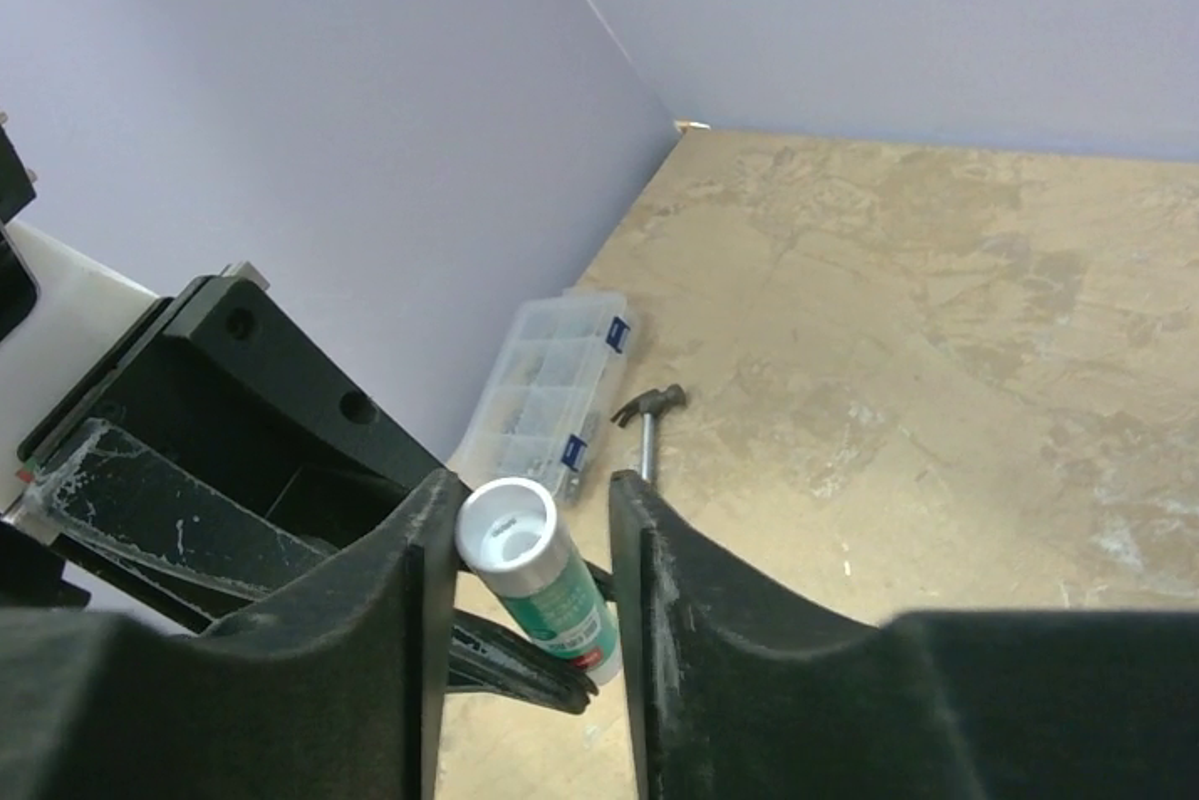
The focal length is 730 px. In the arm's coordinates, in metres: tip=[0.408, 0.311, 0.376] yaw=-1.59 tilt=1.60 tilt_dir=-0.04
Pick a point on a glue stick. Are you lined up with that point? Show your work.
Glue stick: pixel (517, 549)
Spot straight below the gripper: (534, 536)
Offset right in the image ≈ 0.005 m, ignoring height (the point only appears left of the landing spot because of the viewpoint)
Offset up in the image ≈ -0.012 m
Image right, in the arm's axes = (cos(yaw), sin(yaw)) = (cos(-1.59), sin(-1.59)) = (-0.019, -1.000)
Image up, in the arm's axes = (-sin(yaw), cos(yaw)) = (1.000, -0.019)
Move = offset right × image right + offset up × image up = 0.005 × (-0.019, -1.000) + (-0.012) × (1.000, -0.019) = (-0.012, -0.005) m
Target = tip + move = (0.408, 0.311) + (-0.012, -0.005) = (0.396, 0.306) m
Distance to move = √((-0.012)² + (-0.005)²) = 0.013 m
Lined up (within 0.02 m)? 0.013 < 0.02, so yes
